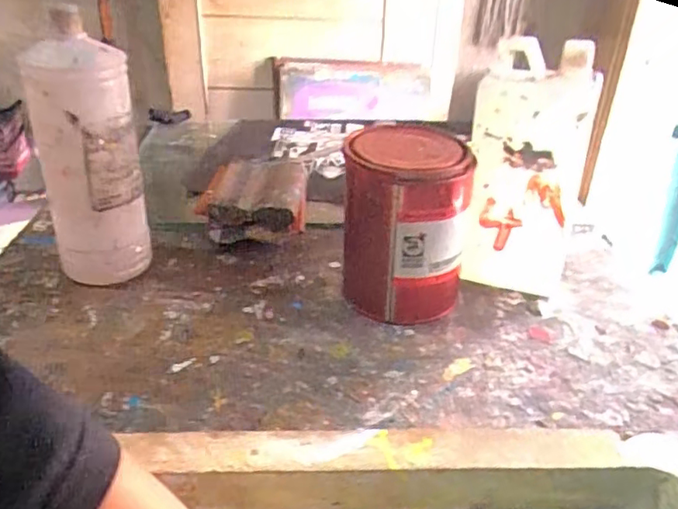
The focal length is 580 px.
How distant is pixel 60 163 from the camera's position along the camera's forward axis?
487 millimetres

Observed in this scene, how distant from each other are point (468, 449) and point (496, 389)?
0.11 meters

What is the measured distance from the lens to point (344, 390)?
1.443 feet

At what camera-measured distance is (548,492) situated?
1.122 ft

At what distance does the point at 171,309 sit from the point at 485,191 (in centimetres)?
29.8

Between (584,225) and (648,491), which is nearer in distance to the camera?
(648,491)

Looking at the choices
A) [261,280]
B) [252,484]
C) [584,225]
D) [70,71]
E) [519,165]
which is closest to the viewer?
[252,484]

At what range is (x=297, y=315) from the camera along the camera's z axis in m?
0.52

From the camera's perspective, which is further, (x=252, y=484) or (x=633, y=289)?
(x=633, y=289)

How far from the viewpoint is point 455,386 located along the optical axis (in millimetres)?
444

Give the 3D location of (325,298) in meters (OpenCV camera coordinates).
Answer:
(-0.013, 0.041, 0.540)

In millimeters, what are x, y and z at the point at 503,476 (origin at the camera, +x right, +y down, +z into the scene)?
(95, 128, 334)

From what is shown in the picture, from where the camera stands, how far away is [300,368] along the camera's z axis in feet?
1.51

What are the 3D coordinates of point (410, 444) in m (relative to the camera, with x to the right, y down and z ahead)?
(0.042, 0.113, 0.344)

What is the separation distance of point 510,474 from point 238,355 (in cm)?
22.8

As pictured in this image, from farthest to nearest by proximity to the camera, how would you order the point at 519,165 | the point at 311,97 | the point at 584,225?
1. the point at 311,97
2. the point at 584,225
3. the point at 519,165

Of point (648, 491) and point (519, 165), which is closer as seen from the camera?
point (648, 491)

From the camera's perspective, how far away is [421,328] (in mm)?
500

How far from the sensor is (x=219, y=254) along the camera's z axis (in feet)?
1.96

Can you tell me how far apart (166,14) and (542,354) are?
61.46 inches

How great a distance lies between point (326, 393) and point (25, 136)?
162.7 cm

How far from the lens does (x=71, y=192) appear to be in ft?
1.66

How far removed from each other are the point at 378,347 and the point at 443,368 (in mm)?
55
